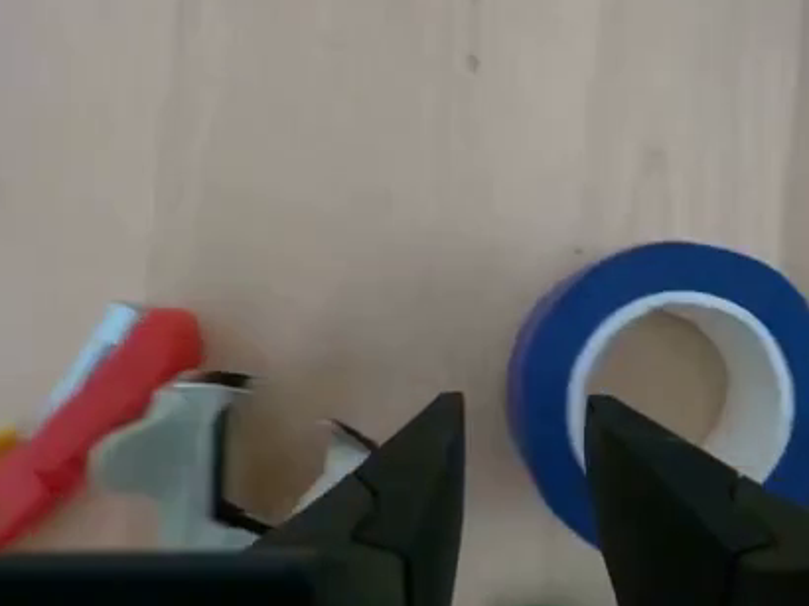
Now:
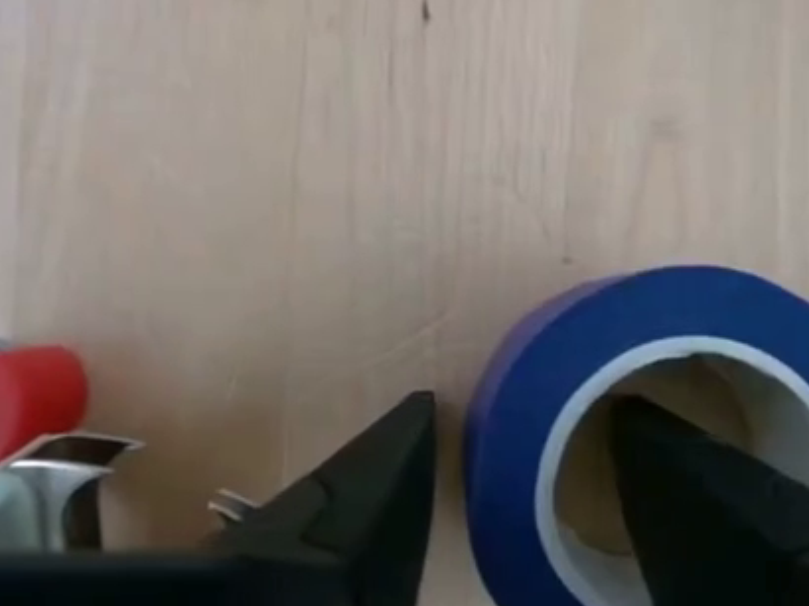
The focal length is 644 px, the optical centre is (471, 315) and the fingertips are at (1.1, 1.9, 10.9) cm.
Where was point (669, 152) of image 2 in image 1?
[658, 172]
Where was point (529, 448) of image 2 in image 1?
[558, 381]
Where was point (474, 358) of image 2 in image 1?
[513, 318]
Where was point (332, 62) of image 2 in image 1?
[403, 97]
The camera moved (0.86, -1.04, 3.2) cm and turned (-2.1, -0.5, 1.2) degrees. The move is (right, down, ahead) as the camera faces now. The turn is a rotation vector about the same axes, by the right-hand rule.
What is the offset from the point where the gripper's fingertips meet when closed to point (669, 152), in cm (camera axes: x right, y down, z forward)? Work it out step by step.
In image 1: (658, 172)
Lens distortion: small
With the camera's turn undone = (658, 172) rotated by (2.1, 0.5, -1.2) degrees = (663, 143)
Parallax in y = 143 - 152 = -9 px, too small to triangulate
Depth by eye ≈ 10.8 cm
Right of the camera = (x - centre x) * depth / focal length = (669 - 471) * 10.8 / 644 = 3.3 cm
Down from the camera = (y - centre y) * depth / focal length = (152 - 315) * 10.8 / 644 = -2.7 cm
From the fingertips = (right, down, depth) - fingertips = (3.3, -2.7, 10.8) - (1.1, 1.9, 10.9) = (2.2, -4.6, -0.1) cm
If I closed now, would that point be between the fingertips? no
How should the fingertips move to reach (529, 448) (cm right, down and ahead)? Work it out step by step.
In image 1: (558, 381)
Lens distortion: small
With the camera's turn undone = (558, 381) rotated by (2.1, 0.5, -1.2) degrees = (565, 355)
Parallax in y = 355 - 448 = -93 px
Pixels from centre = 355 - 315 = 40 px
Depth = (focal length * move down - pixels from centre * move ahead) / parallax = (644 * (-1.04) - 40 * 3.2) / (-93) = (-669.76 - 128) / (-93) = -797.76 / (-93) = 8.6 cm
Right of the camera = (x - centre x) * depth / focal length = (529 - 471) * 8.6 / 644 = 0.8 cm
Down from the camera = (y - centre y) * depth / focal length = (448 - 315) * 8.6 / 644 = 1.8 cm
From the fingertips = (right, down, depth) - fingertips = (0.8, 1.8, 8.6) - (1.1, 1.9, 10.9) = (-0.3, -0.1, -2.3) cm
If I closed now, would that point be between the fingertips? yes
